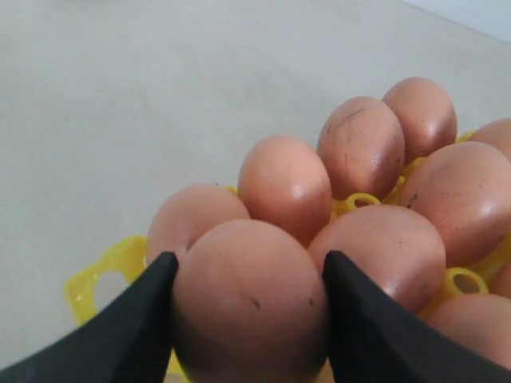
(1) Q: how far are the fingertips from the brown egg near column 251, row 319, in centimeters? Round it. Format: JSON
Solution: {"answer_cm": 3}
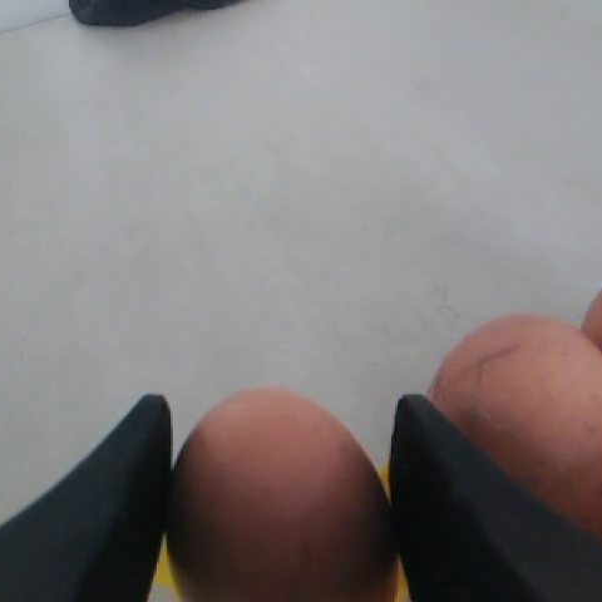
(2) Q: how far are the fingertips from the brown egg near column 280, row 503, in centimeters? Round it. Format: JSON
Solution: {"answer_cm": 2}
